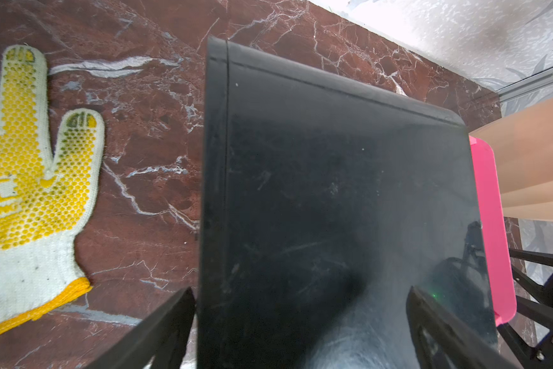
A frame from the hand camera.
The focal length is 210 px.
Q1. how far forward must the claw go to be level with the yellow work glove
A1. ~9.9 cm.

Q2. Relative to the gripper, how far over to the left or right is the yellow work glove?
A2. 22.0 cm to the left.

